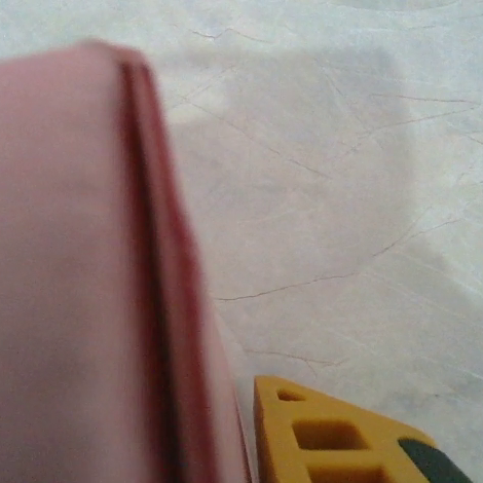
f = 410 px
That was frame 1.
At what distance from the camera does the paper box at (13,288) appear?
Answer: Around 123 mm
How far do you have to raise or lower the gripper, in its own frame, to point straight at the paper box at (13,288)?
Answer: Up 7 mm
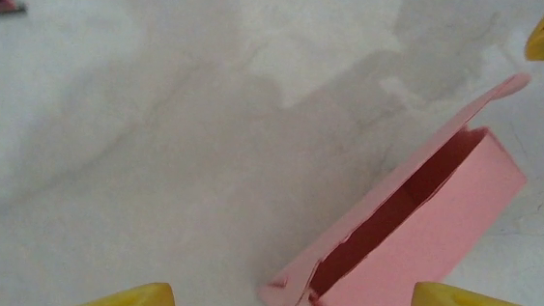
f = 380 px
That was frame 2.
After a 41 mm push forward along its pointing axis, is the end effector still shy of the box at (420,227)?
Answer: Yes
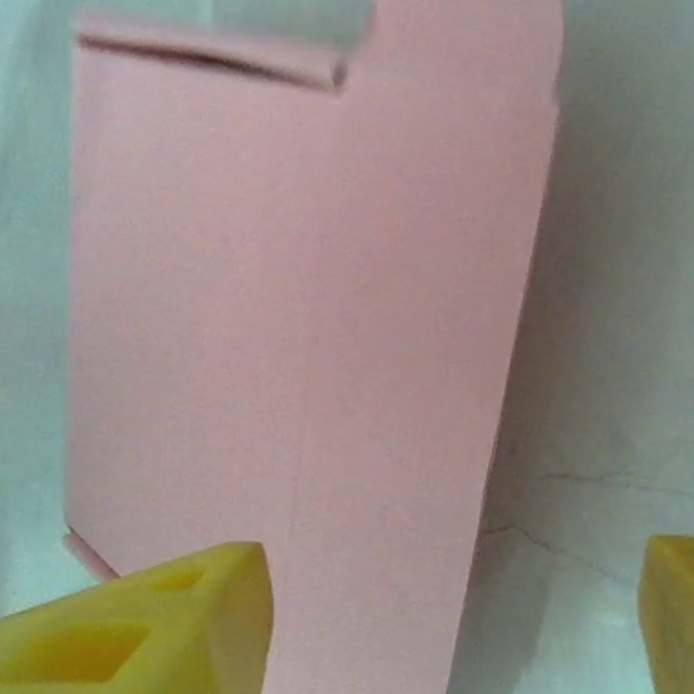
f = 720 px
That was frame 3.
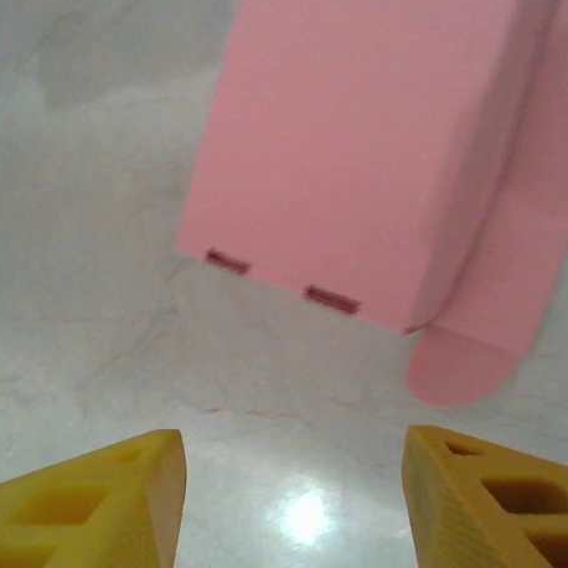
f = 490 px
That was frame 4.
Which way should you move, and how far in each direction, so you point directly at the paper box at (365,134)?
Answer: Right 26 mm and up 41 mm
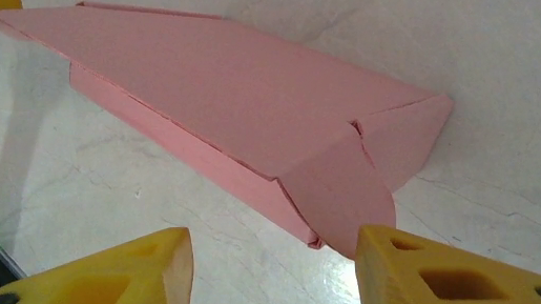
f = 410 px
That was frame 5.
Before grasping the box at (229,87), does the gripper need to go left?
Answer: Yes
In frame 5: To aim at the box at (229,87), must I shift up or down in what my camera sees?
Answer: Up
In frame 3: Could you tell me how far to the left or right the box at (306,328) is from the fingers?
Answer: Left 27 mm
